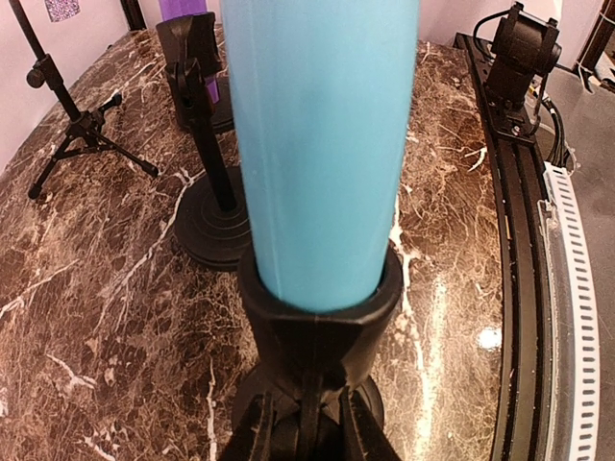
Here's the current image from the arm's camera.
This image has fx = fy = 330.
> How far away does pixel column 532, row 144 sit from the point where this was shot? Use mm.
Roughly 352 millimeters.
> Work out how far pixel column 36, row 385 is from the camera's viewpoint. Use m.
Looks like 0.227 meters.
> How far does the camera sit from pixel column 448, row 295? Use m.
Around 0.266 meters.
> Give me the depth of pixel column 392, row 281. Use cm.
That's 7.5 centimeters.
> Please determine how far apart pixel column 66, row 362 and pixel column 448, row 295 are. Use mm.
I'd say 358 millimeters.
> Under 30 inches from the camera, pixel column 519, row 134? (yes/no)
yes
